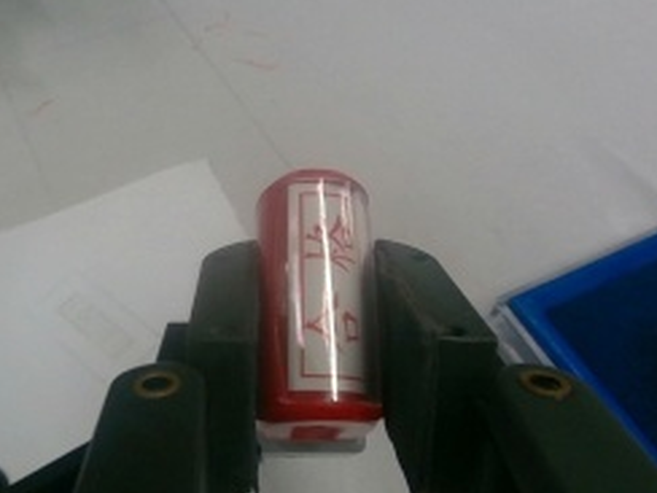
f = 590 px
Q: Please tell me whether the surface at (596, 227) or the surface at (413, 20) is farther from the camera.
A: surface at (413, 20)
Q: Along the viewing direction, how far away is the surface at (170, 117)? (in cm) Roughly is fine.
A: 25
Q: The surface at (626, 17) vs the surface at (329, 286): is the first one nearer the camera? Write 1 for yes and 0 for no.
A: 0
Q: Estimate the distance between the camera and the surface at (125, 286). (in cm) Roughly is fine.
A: 20
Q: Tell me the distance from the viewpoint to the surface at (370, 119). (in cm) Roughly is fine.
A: 26
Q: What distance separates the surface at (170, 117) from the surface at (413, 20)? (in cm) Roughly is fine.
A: 14
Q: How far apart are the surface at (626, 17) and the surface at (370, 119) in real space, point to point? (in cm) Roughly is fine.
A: 16
